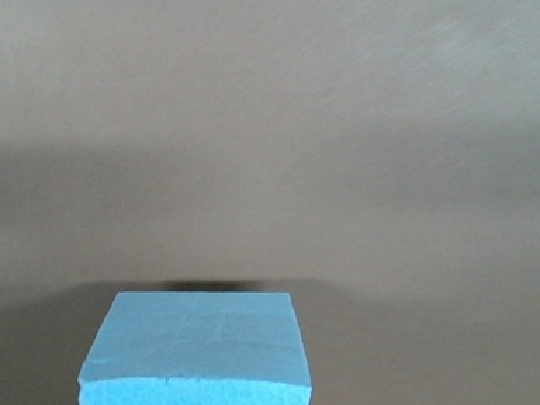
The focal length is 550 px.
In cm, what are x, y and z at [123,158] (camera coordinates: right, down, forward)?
(-5.4, -1.6, 19.8)

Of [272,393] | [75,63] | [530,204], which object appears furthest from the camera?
[530,204]

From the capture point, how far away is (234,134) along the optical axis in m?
0.200

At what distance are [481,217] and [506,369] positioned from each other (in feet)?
0.217

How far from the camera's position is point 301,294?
21.2 centimetres

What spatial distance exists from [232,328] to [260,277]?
0.182ft

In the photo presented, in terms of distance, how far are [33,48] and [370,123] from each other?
0.402 ft

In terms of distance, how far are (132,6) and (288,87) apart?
61mm

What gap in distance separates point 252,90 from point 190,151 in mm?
31

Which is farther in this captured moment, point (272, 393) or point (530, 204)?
point (530, 204)

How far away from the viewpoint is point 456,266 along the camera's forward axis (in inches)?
8.48

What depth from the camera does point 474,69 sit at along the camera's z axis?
202 millimetres

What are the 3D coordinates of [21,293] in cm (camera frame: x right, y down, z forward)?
(-9.6, 3.5, 20.3)

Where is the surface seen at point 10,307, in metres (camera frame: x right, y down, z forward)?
(-0.101, 0.041, 0.203)

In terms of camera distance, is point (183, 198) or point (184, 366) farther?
point (183, 198)

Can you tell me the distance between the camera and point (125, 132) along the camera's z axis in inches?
7.72

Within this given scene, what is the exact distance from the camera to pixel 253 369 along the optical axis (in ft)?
0.434

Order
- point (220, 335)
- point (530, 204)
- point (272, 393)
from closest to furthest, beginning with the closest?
point (272, 393), point (220, 335), point (530, 204)

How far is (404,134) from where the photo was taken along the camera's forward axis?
0.671 ft

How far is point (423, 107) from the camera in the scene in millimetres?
203

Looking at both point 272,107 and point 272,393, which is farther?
point 272,107

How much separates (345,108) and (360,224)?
0.142ft

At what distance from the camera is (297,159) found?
203mm
